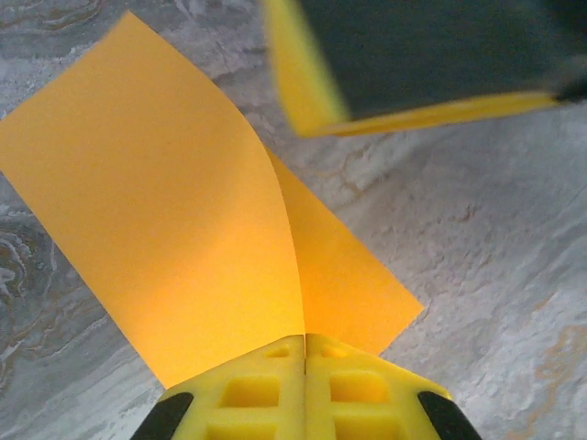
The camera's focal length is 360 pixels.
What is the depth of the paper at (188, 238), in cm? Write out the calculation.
Actual size ≈ 10.0 cm
Edge pixels: (109, 313), (275, 157)
Apparent size = √((275 − 109)² + (313 − 157)²) = 228 px
Distance = focal length × actual size ÷ apparent size = 360 × 10.0 ÷ 228 = 15.8 cm
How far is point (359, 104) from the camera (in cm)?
6.4
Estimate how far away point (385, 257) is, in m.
0.156
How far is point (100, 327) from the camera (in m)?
0.152
